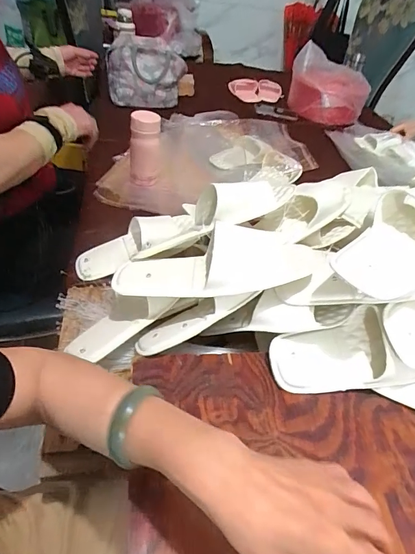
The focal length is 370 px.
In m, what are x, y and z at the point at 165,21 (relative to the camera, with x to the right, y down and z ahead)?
(-0.244, -1.466, 2.144)

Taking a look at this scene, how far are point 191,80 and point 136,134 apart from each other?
0.749m

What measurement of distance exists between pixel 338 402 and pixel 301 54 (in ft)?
4.785

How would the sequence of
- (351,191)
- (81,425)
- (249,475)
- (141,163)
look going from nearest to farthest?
(249,475) → (81,425) → (351,191) → (141,163)

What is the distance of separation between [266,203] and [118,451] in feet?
1.216

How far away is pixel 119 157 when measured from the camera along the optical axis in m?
0.934

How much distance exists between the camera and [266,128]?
107.9 centimetres

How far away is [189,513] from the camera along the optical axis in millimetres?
351

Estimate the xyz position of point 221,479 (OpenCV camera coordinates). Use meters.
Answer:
(0.009, 0.138, 0.253)

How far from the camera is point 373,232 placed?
1.569ft

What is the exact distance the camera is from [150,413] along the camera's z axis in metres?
0.300

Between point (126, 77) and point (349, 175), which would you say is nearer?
point (349, 175)

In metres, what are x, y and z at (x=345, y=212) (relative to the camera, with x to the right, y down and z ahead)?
(0.230, -0.107, 0.621)

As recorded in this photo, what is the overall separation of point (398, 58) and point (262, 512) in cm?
210.8

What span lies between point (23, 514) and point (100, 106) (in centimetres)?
113.9

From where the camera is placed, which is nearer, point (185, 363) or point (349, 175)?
point (185, 363)

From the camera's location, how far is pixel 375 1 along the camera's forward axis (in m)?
1.826

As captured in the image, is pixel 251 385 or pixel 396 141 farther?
pixel 396 141

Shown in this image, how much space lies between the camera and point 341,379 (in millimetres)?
472

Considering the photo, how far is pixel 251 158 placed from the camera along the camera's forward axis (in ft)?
3.372

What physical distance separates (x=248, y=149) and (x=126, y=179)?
37.0 centimetres

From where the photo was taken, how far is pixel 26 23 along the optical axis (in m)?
2.077

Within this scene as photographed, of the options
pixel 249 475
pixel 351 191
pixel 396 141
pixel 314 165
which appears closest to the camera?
pixel 249 475
